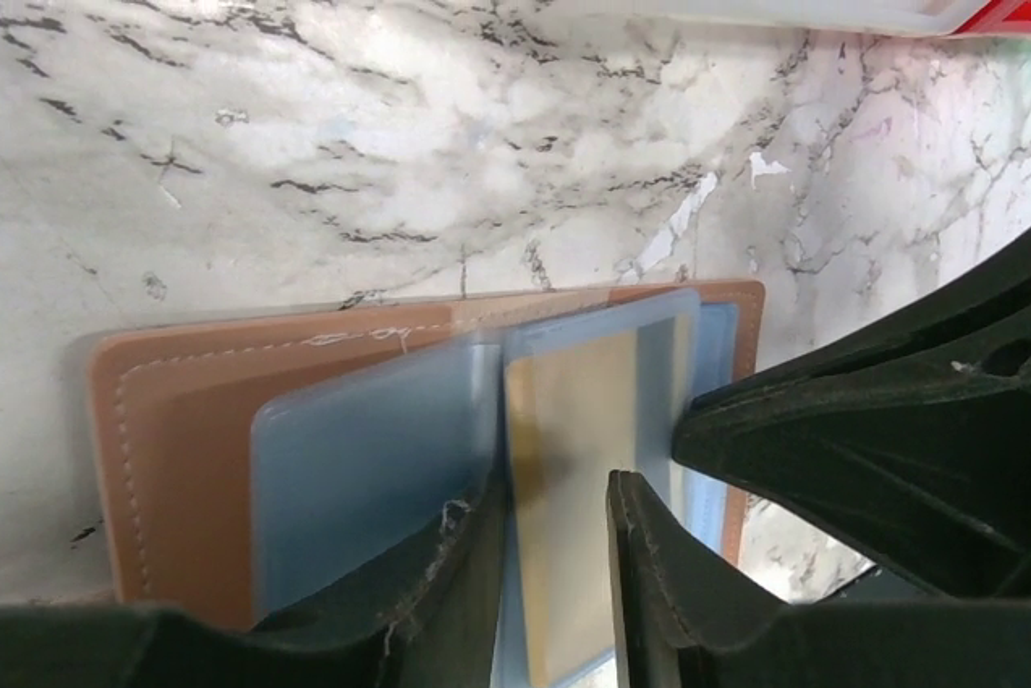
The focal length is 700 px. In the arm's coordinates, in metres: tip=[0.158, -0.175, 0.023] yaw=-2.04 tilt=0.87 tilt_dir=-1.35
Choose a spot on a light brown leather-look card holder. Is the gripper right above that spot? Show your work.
Light brown leather-look card holder: pixel (185, 381)
Where the gripper would land: (530, 468)
Gap right in the picture ≈ -0.063 m
Gap up in the picture ≈ 0.035 m
Picture right, in the arm's axes = (cos(yaw), sin(yaw)) = (cos(-2.04), sin(-2.04)) = (-0.452, -0.892)
Picture up, in the arm's axes = (-sin(yaw), cos(yaw)) = (0.892, -0.452)
Move = gap right × picture right + gap up × picture up = -0.063 × (-0.452, -0.892) + 0.035 × (0.892, -0.452) = (0.060, 0.040) m
Target = tip + move = (0.158, -0.175) + (0.060, 0.040) = (0.218, -0.135) m
Length of the move = √(0.060² + 0.040²) = 0.072 m
Lined up (within 0.02 m)? 0.072 ≥ 0.02, so no
